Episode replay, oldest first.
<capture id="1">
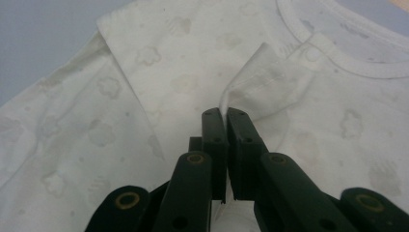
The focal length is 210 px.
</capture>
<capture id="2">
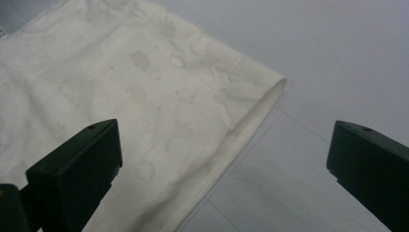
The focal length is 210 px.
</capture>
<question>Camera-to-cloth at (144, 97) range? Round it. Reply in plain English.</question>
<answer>The cloth at (144, 97) appears at a camera distance of 19 centimetres.</answer>
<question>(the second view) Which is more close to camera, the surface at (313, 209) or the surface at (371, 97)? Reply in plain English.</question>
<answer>Checking the surface at (313, 209) against the surface at (371, 97), the one with less depth is the surface at (313, 209).</answer>
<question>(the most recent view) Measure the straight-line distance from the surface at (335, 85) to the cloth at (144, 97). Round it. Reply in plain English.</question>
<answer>Measured point to point, the surface at (335, 85) and the cloth at (144, 97) are 17 centimetres apart.</answer>
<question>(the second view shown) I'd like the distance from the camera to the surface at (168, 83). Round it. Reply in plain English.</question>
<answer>From the lens, the surface at (168, 83) is about 19 centimetres away.</answer>
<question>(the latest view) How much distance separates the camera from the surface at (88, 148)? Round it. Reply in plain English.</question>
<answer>The surface at (88, 148) appears at a camera distance of 7 centimetres.</answer>
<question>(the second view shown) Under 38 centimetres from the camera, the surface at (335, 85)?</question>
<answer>yes</answer>
